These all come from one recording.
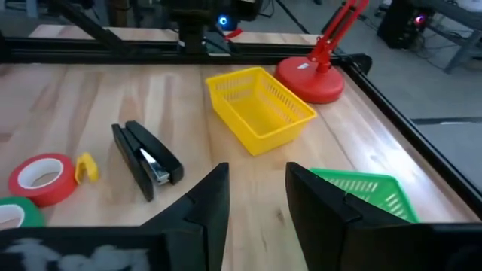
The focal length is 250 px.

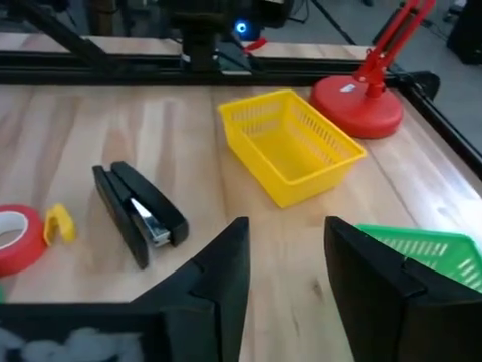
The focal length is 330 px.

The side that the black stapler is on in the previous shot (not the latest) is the left.
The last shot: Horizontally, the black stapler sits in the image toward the left.
